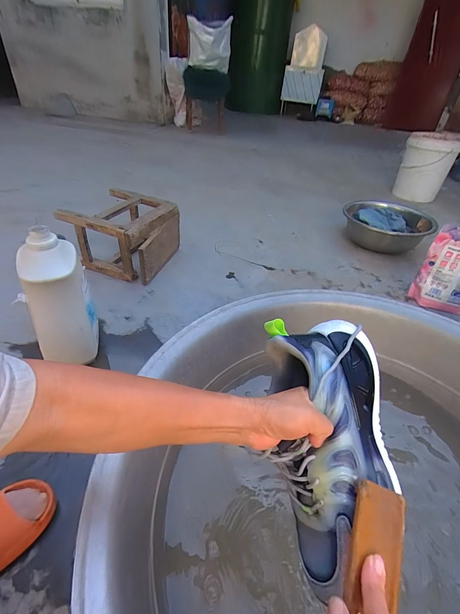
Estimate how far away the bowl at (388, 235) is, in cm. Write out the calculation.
Endpoints: (342, 211), (438, 228)
Physical size ≈ 43.1 cm
Apparent size = sqrt((438 - 342)^2 + (228 - 211)^2) = 97 px
Focal length ≈ 300 px
Distance from the camera = focal length * physical size / apparent size = 300 * 43.1 / 97 = 133.3 cm
